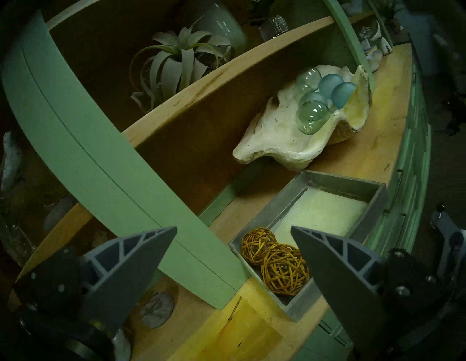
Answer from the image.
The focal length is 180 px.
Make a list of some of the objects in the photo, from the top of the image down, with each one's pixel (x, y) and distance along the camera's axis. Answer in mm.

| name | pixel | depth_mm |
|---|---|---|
| white seashell | [374, 57] | 751 |
| green air plant | [181, 60] | 307 |
| glass ball | [309, 80] | 588 |
| glass ball | [327, 83] | 577 |
| glass ball | [341, 93] | 486 |
| glass ball | [314, 95] | 568 |
| glass ball | [311, 116] | 514 |
| white seashell | [274, 132] | 579 |
| gray rectangular tray | [375, 194] | 276 |
| brown wicker ball | [254, 243] | 337 |
| brown wicker ball | [284, 270] | 251 |
| gray round stone | [154, 314] | 376 |

